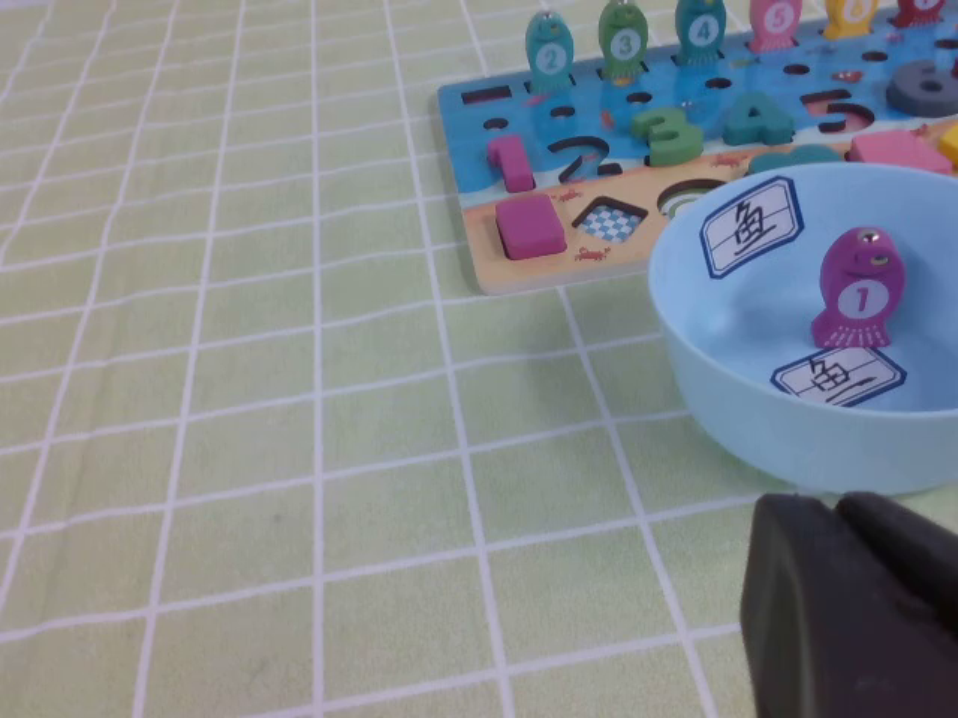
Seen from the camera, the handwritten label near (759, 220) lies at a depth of 0.312 meters.
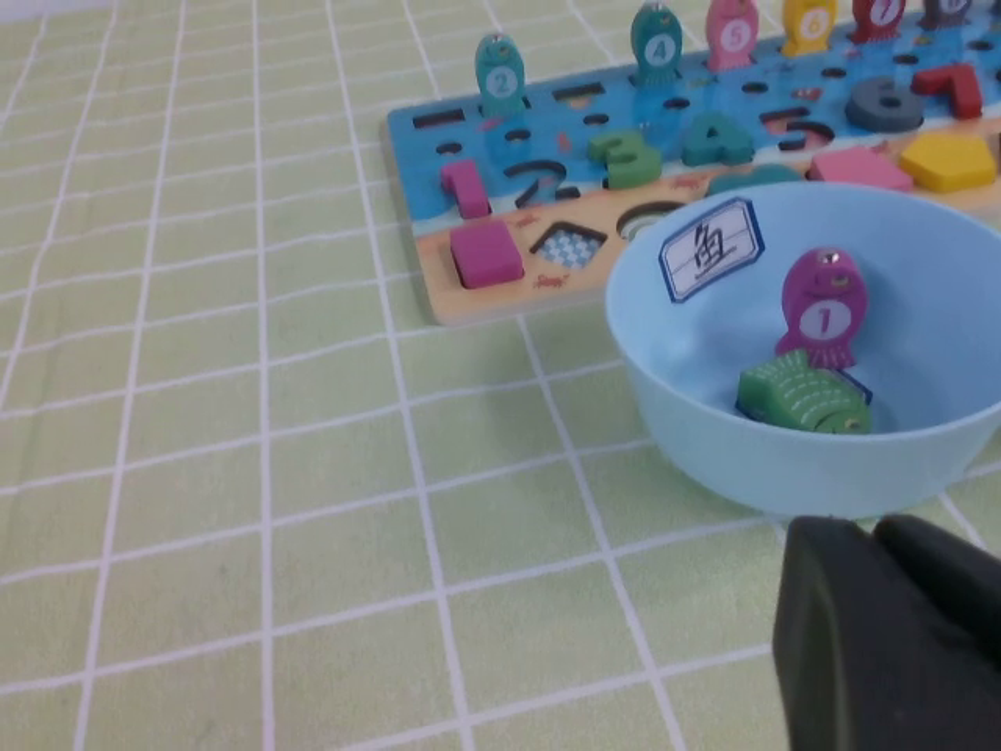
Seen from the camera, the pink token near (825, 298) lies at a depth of 0.290 meters.
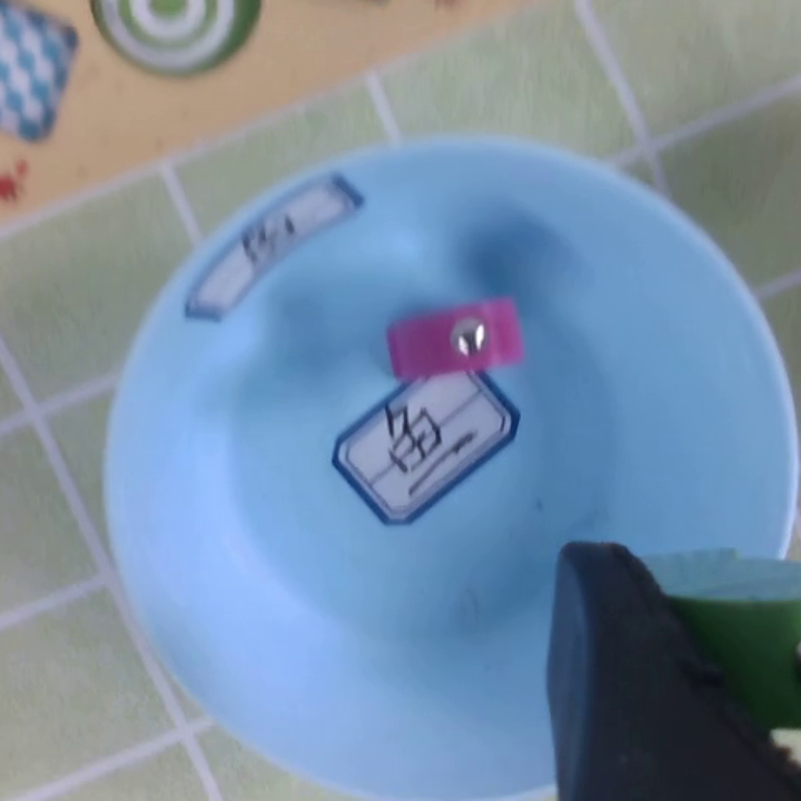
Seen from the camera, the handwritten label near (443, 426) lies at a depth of 0.219 meters.
